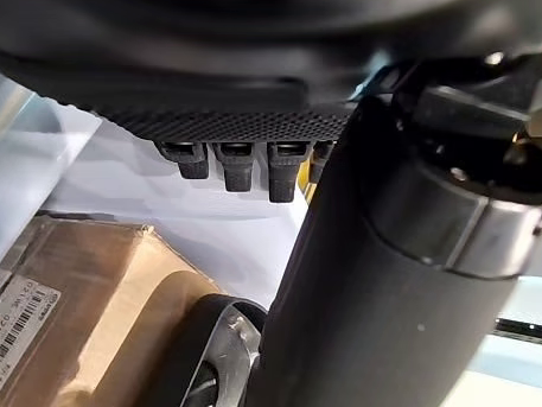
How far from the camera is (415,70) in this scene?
52mm

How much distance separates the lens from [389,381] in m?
0.06

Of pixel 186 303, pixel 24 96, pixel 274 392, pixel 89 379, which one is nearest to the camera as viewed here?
pixel 274 392

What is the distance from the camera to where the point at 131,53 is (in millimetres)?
49

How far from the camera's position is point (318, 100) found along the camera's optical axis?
0.06 m

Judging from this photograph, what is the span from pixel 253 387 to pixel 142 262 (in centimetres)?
13.4

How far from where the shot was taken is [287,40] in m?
0.05

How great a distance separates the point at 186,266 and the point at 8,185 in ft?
0.46

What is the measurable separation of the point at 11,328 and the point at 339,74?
216 millimetres

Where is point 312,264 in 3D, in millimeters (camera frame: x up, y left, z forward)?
(-10, -7, 62)

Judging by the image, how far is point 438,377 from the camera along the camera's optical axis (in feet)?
0.20

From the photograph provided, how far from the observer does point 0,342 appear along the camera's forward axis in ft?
0.60

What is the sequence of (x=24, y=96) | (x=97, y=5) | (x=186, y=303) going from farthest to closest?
(x=186, y=303), (x=24, y=96), (x=97, y=5)

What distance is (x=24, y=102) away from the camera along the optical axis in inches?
3.88

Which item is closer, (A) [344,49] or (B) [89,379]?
(A) [344,49]

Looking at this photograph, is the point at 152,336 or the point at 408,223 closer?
the point at 408,223

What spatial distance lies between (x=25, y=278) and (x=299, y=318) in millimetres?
201

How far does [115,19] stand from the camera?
0.05 metres

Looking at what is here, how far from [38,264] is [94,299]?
0.164ft

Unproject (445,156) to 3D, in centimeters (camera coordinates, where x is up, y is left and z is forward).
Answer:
(0.7, -2.5, 5.3)

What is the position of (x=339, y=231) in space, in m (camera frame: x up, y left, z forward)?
(-0.004, -0.011, 0.057)

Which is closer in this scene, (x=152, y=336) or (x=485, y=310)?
(x=485, y=310)
